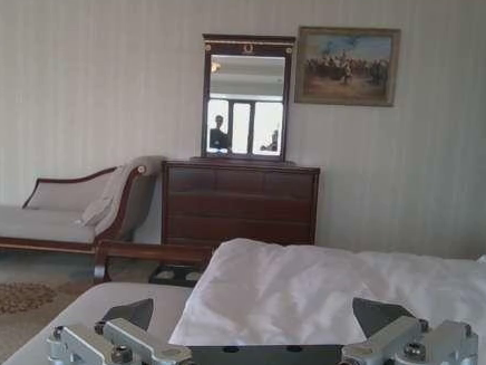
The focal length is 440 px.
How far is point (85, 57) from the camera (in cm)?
360.4
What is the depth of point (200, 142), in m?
3.656
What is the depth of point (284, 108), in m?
3.563
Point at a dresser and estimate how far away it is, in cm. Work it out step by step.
Pixel: (217, 201)
Endpoints: (163, 201), (316, 203)
Apparent size = √((316 − 163)² + (203 − 201)²) = 153 px
Physical size ≈ 111.9 cm
Depth = focal length × physical size / apparent size = 440 × 111.9 / 153 = 321.8 cm
